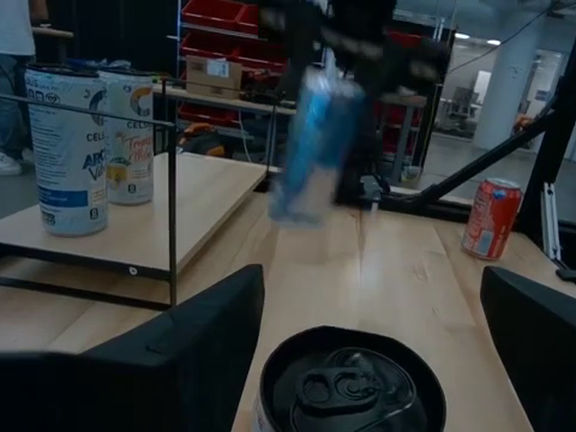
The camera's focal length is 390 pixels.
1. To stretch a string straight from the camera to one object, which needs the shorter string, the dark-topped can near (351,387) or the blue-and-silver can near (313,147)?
the dark-topped can
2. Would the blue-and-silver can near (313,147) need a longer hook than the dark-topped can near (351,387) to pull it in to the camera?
yes
